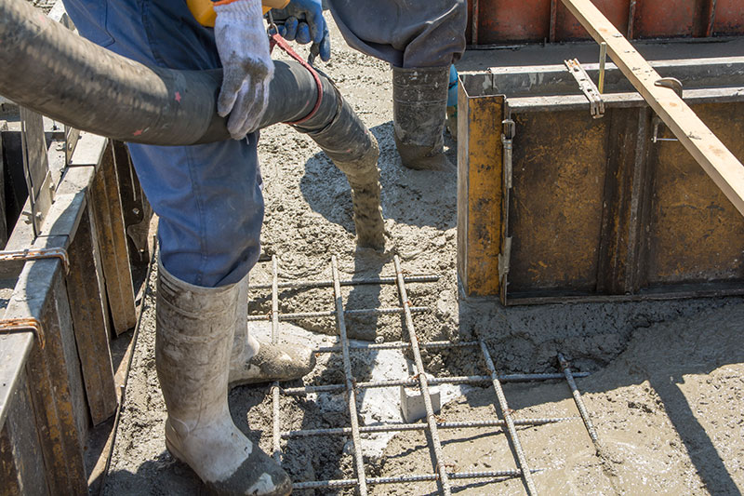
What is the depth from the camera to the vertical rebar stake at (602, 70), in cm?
339.6
